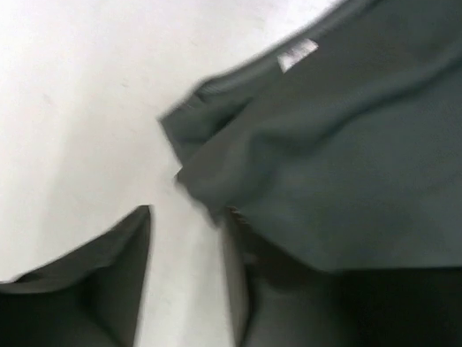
[request] Name the horizontal side of the gripper, as seen in the picture, where the grey cloth near (x=347, y=155) is.
[reply] right
[request] In the image, should the white label move up or down to reach the grey cloth near (x=347, y=155)?
[reply] down
[request] If the goal is to move the gripper toward the white label, is the correct sideways direction left or right?
[reply] right
